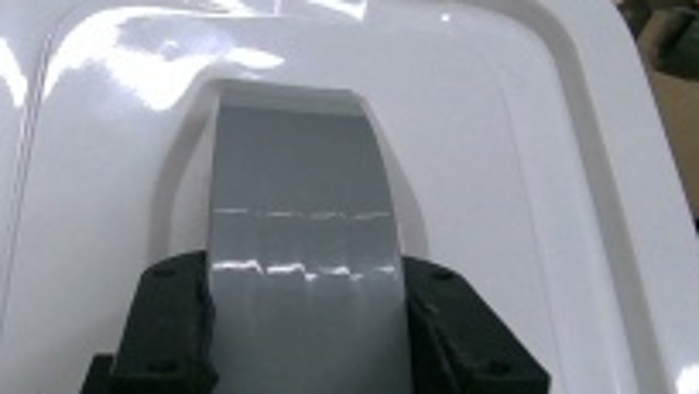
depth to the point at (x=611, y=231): 16.2 centimeters.
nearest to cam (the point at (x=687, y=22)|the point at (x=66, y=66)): The point at (x=66, y=66).
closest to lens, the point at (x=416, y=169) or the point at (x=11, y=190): The point at (x=11, y=190).
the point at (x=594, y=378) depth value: 14.1 centimeters.
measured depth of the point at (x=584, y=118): 17.8 centimeters.
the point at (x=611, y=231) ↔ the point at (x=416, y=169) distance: 4.2 centimeters.
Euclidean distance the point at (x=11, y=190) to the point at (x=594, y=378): 11.1 centimeters.
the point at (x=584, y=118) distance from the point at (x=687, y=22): 17.5 centimeters.
